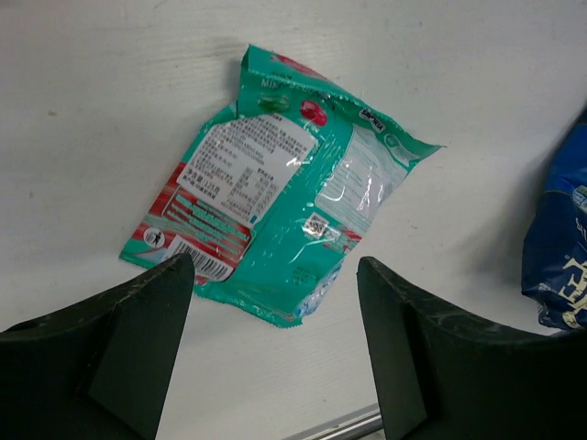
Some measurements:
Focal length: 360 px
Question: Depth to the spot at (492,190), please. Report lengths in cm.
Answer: That's 28.4 cm.

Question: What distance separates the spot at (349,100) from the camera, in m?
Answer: Roughly 0.186 m.

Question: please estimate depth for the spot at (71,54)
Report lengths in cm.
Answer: The spot at (71,54) sits about 17.3 cm away.

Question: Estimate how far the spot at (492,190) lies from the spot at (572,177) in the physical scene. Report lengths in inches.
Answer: Looks like 2.2 in.

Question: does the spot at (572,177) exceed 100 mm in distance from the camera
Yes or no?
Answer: Yes.

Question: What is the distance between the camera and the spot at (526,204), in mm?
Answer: I'd estimate 301 mm.

